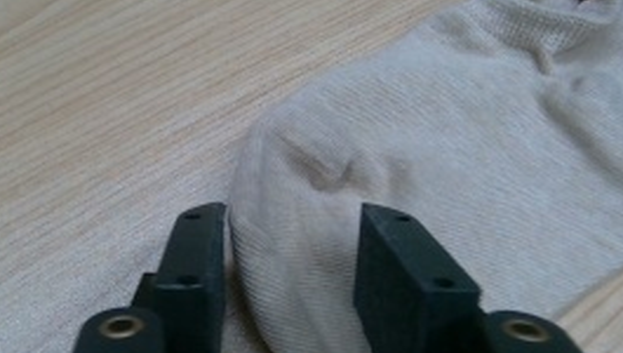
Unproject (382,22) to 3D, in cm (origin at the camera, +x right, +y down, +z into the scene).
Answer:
(2.1, -4.7, 16.7)

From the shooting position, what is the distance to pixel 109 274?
10.8cm

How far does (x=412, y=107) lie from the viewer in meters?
0.131

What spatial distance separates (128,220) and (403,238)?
0.216ft

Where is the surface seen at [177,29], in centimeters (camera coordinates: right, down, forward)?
(-4.0, -4.4, 15.2)

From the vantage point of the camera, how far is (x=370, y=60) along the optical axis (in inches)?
5.91

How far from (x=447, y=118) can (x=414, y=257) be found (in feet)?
0.202

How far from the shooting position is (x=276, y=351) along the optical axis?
9.8cm

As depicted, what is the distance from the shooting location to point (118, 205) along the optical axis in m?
0.118

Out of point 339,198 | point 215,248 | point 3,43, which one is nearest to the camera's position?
point 215,248

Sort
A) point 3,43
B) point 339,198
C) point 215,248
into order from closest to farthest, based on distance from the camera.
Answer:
point 215,248 → point 339,198 → point 3,43

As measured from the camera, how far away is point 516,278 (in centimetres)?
10.6

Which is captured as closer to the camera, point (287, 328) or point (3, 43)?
point (287, 328)

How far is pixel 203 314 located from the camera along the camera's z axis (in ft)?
0.226

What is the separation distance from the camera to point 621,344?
12.2cm

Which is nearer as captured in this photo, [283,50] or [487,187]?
[487,187]

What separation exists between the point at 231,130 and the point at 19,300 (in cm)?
6.6

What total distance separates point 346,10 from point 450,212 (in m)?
0.083

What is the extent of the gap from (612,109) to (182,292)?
0.125m

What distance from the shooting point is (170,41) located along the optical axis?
148 millimetres

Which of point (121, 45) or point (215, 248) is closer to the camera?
point (215, 248)

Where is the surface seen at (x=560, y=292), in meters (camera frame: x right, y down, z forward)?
(0.049, 0.024, 0.108)
